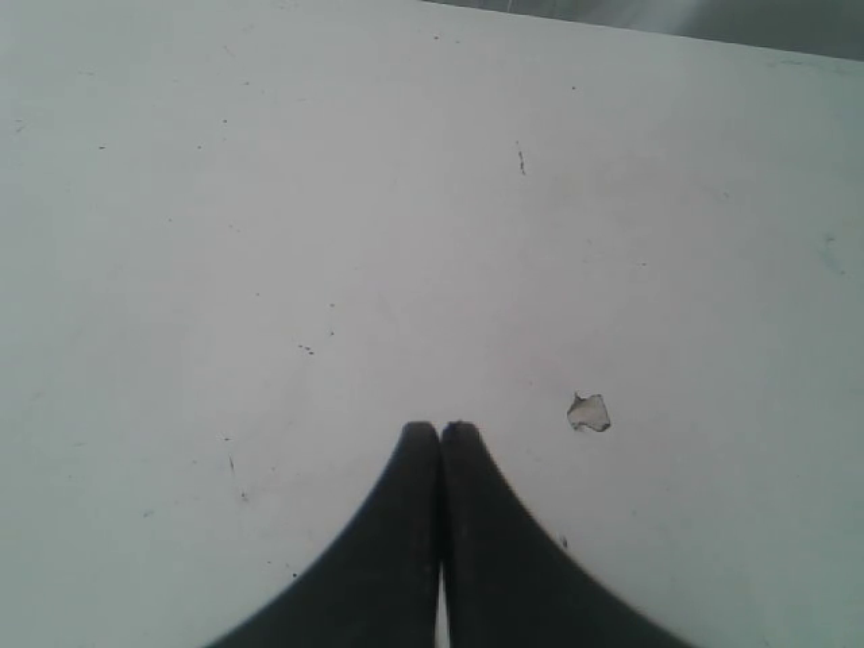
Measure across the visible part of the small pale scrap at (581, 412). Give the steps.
True size ~ 1.9 cm
Edge pixels: (567, 411), (607, 414)
Size in the image = sqrt((607 - 567)**2 + (414 - 411)**2) = 40 px
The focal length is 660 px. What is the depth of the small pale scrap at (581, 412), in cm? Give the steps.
Depth = focal length * true size / size in the image = 660 * 1.9 / 40 = 31.4 cm
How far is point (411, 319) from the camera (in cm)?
33.4
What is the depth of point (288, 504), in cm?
25.7
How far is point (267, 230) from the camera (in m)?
0.366
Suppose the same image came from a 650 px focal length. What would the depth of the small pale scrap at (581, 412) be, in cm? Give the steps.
Depth = focal length * true size / size in the image = 650 * 1.9 / 40 = 30.9 cm
